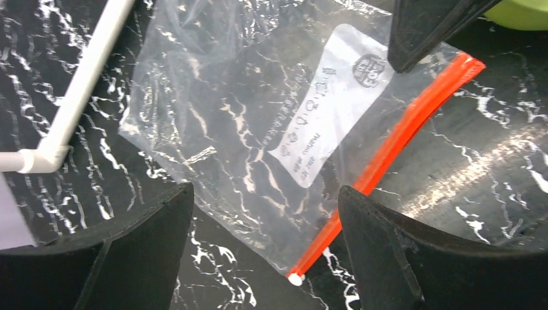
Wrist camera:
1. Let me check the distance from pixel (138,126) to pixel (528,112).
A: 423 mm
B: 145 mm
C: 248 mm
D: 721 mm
A
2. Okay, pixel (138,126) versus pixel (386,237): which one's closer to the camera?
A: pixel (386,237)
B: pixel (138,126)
A
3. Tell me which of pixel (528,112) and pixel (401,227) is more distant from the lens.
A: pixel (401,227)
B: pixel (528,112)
B
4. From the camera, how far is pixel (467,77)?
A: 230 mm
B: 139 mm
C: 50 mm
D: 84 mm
B
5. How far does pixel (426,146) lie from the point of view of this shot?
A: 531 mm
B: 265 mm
B
